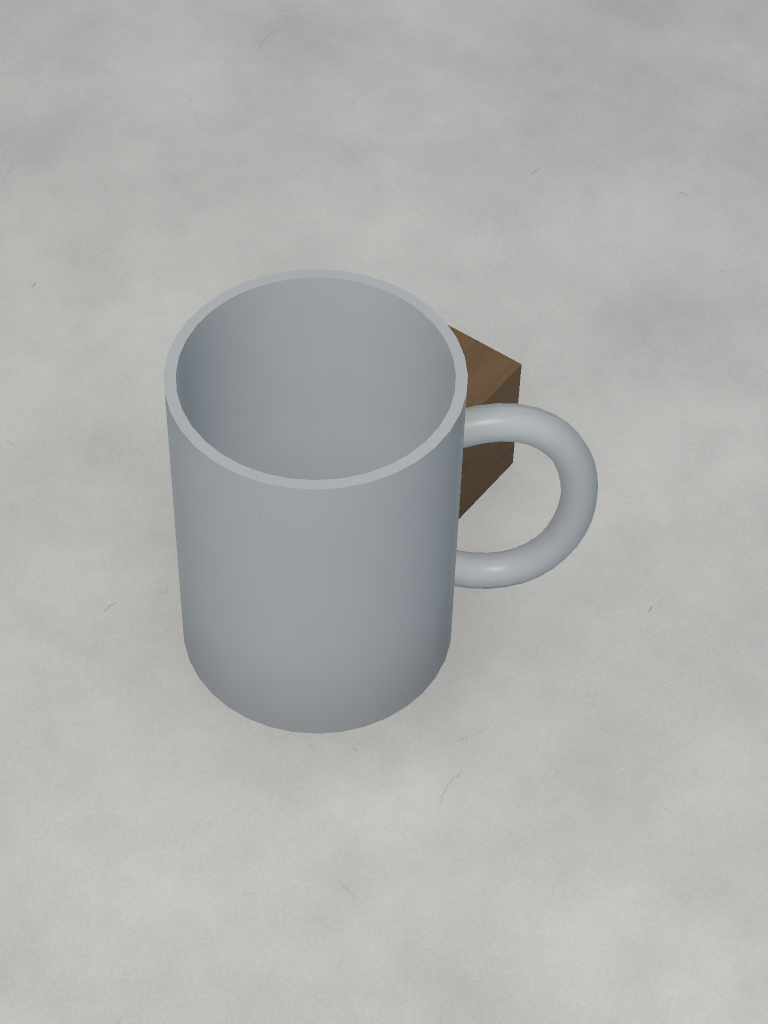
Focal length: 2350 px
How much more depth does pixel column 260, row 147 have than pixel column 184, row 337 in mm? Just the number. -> 202
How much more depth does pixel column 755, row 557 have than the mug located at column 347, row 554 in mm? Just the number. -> 100
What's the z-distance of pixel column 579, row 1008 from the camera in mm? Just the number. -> 590
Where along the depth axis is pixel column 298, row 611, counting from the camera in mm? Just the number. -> 602
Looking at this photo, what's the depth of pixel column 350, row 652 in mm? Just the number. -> 617
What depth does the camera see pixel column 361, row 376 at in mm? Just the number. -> 639
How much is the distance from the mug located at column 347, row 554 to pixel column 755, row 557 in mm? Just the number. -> 155
